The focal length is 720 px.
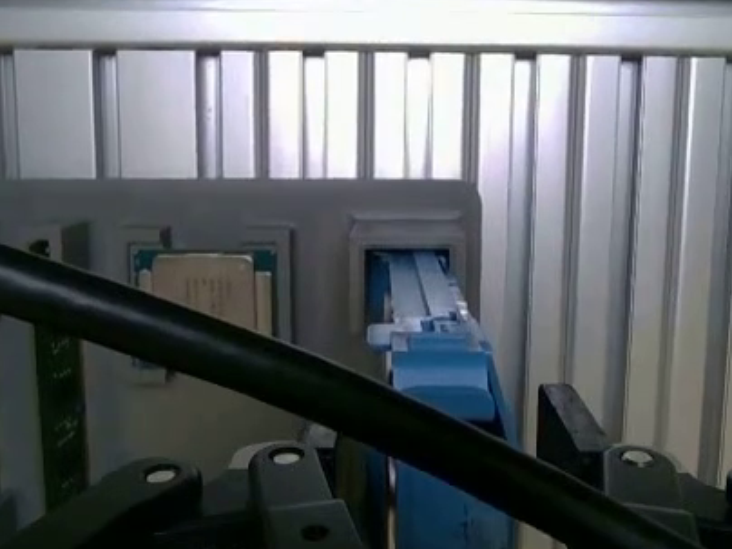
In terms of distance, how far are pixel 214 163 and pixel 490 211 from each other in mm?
107

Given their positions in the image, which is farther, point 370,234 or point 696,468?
point 696,468

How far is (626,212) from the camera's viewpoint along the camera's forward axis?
0.272m

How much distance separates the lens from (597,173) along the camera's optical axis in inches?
10.57

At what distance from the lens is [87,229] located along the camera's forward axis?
0.268 m

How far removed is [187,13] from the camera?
263mm

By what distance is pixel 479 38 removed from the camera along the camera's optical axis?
260mm

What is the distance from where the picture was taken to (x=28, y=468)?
29.1cm

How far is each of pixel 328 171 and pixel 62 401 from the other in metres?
0.131

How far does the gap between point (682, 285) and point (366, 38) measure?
0.508 ft

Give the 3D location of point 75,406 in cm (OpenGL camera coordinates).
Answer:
(-11.1, -5.0, -28.0)

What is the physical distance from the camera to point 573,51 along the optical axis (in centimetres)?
26.1

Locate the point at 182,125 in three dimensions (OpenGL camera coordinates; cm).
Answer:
(-7.0, 5.7, -27.0)

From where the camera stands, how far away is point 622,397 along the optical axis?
285 mm

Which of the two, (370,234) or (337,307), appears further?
(337,307)

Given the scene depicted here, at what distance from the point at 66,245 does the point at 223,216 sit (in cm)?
5.5

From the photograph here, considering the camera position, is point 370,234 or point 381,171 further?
point 381,171
